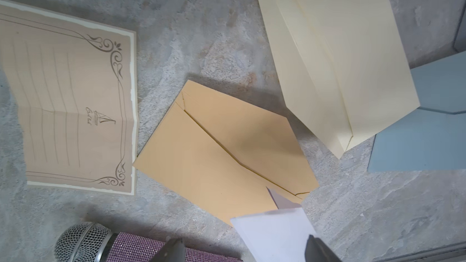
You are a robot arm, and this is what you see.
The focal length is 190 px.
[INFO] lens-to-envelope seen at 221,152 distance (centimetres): 23.9
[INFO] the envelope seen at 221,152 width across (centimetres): 15.2
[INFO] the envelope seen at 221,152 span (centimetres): 21.6
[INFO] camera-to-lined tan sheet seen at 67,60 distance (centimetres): 19.0
